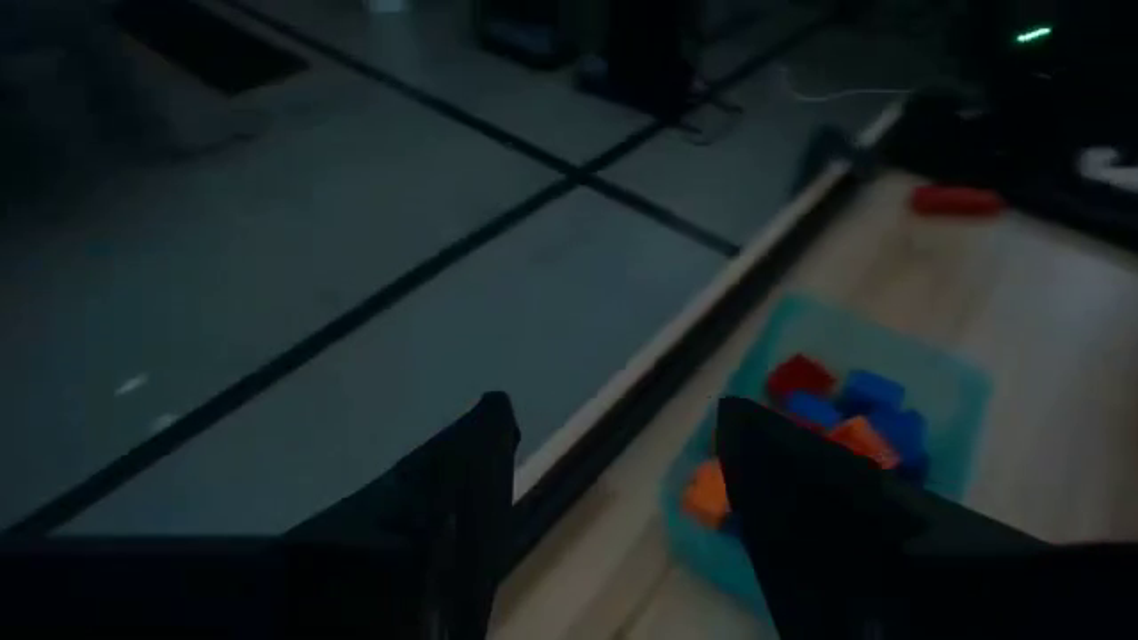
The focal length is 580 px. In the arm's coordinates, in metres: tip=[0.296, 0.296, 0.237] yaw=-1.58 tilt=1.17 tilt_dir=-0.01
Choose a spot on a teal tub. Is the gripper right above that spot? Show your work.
Teal tub: at (943, 384)
Going straight down, the gripper lands: below the picture
Gap right in the picture: about 0.213 m
Gap up in the picture: about 0.160 m
Picture right, in the arm's axes = (cos(yaw), sin(yaw)) = (cos(-1.58), sin(-1.58)) = (-0.009, -1.000)
Picture up, in the arm's axes = (-sin(yaw), cos(yaw)) = (1.000, -0.009)
Move = gap right * picture right + gap up * picture up = 0.213 * (-0.009, -1.000) + 0.160 * (1.000, -0.009) = (0.158, -0.214) m
Goal = tip + move = (0.296, 0.296) + (0.158, -0.214) = (0.454, 0.082) m
Distance to move = sqrt(0.158^2 + (-0.214)^2) = 0.266 m
Lined up (within 0.02 m)? 0.266 >= 0.02, so no
